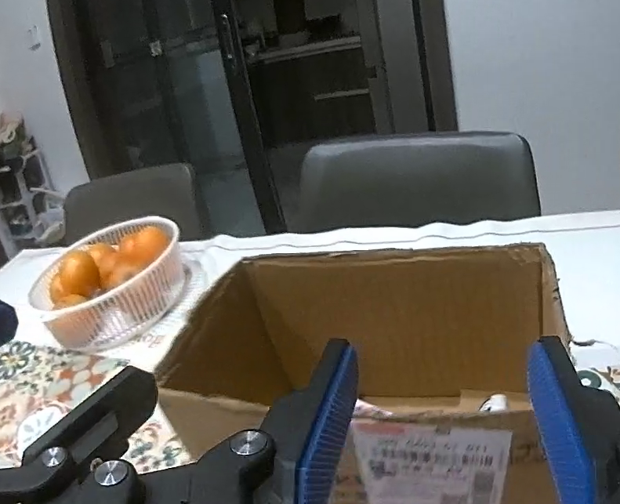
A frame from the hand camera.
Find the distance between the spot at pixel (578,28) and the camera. 107.2 centimetres
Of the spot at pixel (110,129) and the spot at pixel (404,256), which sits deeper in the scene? The spot at pixel (110,129)
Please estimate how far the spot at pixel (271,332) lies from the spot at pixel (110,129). 185.5 centimetres
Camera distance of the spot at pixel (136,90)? 180.3 centimetres
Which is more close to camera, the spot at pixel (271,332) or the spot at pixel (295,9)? The spot at pixel (271,332)
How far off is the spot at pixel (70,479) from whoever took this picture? 10.0 centimetres
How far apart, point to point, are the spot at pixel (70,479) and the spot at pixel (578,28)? 141.1 centimetres
